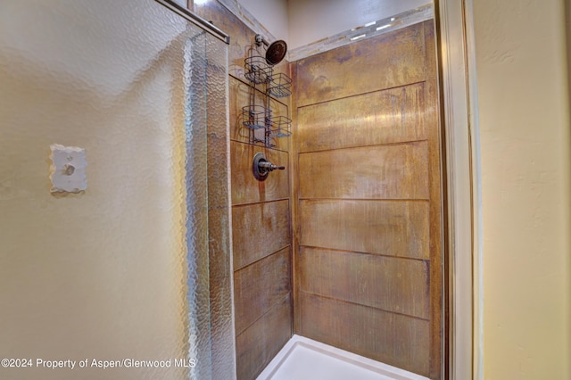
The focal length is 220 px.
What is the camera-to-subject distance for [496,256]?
1.39ft

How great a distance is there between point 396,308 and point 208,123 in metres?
1.57

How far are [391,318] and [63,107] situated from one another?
1881 millimetres

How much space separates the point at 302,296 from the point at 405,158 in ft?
4.13

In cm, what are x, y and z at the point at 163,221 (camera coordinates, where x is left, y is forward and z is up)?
(47, 84, -12)

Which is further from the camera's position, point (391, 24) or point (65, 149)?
point (391, 24)

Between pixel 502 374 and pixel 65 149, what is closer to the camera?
pixel 502 374

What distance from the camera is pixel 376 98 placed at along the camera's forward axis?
4.76ft

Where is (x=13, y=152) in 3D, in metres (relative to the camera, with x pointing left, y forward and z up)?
(0.67, 0.53, 0.09)

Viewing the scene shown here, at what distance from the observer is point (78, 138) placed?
2.09ft

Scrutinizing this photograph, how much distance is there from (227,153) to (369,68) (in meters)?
1.13

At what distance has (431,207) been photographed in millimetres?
1317

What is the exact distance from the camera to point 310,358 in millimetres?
1576

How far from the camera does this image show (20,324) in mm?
542

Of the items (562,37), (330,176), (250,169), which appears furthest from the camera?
(330,176)

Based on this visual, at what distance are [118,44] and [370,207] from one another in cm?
149

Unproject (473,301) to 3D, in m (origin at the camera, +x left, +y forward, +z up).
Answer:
(-0.39, 0.46, -0.24)

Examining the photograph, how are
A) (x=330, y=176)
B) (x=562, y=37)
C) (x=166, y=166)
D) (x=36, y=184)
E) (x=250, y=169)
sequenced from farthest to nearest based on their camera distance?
(x=330, y=176), (x=250, y=169), (x=166, y=166), (x=36, y=184), (x=562, y=37)

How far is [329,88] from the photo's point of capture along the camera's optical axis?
62.8 inches

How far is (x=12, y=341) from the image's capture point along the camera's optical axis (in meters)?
0.53

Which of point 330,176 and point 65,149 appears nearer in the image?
point 65,149

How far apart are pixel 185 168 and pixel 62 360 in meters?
0.67

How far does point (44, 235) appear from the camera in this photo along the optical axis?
0.58 meters
